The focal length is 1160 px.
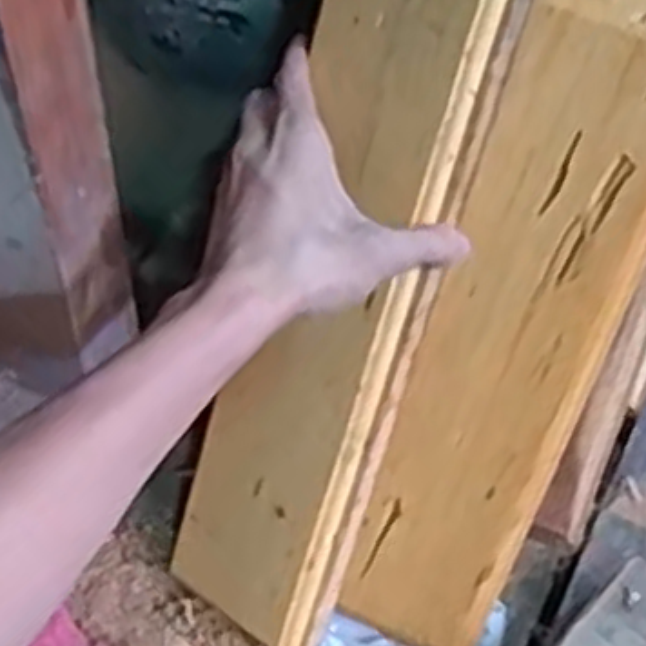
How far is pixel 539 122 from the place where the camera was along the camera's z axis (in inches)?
21.12

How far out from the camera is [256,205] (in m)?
0.512

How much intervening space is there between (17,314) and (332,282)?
0.812ft

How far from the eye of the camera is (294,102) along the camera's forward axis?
531 mm

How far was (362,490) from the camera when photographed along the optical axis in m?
0.595

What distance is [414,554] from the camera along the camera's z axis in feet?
2.063

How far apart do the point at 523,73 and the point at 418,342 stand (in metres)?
0.139

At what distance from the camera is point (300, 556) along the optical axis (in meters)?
0.604

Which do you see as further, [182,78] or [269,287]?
[182,78]

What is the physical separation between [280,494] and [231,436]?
4.2cm

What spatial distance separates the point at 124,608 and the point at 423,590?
6.90 inches

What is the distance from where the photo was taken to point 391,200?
0.544 meters

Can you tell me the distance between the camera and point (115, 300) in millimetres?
628

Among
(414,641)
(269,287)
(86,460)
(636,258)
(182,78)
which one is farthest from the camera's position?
(182,78)

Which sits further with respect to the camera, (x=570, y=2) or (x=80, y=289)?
(x=80, y=289)

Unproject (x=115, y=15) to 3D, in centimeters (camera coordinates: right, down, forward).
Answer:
(-17.2, -25.5, 97.0)

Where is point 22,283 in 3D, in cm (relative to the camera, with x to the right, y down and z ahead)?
(-14.9, -1.9, 58.1)

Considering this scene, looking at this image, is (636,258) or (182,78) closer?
(636,258)

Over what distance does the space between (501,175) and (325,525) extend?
0.200 m

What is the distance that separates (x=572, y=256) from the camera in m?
0.552

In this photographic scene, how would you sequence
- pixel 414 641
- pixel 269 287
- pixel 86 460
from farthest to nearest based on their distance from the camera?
pixel 414 641 → pixel 269 287 → pixel 86 460

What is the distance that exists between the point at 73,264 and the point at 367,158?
5.90 inches

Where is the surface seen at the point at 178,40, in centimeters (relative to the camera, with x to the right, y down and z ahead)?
(-11.1, -21.7, 89.7)
